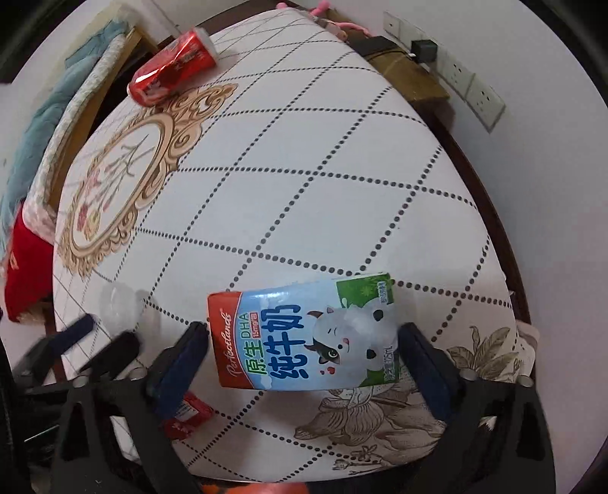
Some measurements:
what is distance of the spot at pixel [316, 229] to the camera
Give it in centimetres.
13.2 cm.
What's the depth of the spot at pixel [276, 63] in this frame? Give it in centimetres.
16.8 cm.
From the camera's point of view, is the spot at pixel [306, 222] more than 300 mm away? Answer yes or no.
No.
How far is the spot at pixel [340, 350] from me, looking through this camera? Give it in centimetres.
8.9 cm.
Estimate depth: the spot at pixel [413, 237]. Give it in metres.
0.118 m.
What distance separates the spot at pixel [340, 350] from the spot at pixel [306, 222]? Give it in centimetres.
7.4 cm.
